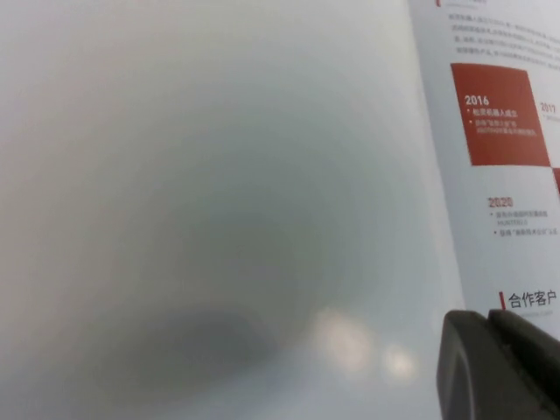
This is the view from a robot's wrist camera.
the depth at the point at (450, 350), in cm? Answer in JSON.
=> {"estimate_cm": 10.6}
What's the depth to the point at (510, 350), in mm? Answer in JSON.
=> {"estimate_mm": 93}
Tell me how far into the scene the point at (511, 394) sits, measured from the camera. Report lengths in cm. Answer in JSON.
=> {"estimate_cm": 7.9}
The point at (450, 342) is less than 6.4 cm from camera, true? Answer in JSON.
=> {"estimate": false}
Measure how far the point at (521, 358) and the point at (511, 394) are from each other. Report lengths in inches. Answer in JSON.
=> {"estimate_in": 0.6}
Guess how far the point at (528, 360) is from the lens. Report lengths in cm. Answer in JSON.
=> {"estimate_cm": 9.1}
